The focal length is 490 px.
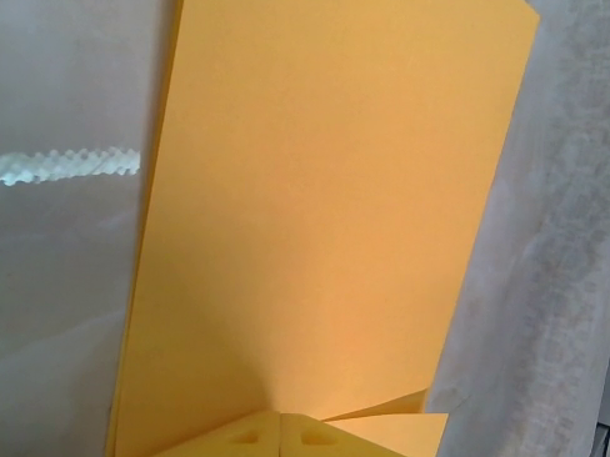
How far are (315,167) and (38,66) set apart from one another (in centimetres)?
5.2

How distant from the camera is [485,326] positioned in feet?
0.61

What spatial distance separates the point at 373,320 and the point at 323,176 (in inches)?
1.66

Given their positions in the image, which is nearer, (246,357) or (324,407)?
(246,357)

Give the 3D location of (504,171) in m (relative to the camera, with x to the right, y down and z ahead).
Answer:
(0.068, -0.019, 0.173)

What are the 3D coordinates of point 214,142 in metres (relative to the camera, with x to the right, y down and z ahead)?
(-0.014, -0.013, 0.075)

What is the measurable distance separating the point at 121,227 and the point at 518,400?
0.759 ft

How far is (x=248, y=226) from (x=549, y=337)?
23.9 centimetres

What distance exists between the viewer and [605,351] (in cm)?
44.5

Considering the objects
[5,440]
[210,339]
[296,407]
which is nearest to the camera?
[5,440]

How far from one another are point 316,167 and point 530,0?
11.8 centimetres

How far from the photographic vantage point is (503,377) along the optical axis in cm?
21.3

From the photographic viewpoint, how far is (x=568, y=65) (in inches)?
8.28

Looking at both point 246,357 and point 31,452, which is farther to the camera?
point 246,357

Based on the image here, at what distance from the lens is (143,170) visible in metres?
0.07

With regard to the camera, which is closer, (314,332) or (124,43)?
(124,43)

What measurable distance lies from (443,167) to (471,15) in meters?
0.04

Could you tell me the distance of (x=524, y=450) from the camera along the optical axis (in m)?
0.27

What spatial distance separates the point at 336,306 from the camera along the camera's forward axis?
0.351 feet

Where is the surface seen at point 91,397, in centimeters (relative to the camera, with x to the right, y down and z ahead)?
(-2.9, 2.3, 6.5)

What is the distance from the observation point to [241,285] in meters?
0.08

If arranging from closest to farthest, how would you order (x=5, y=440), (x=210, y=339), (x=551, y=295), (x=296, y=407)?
(x=5, y=440) < (x=210, y=339) < (x=296, y=407) < (x=551, y=295)

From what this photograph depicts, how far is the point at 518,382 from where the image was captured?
0.765 ft
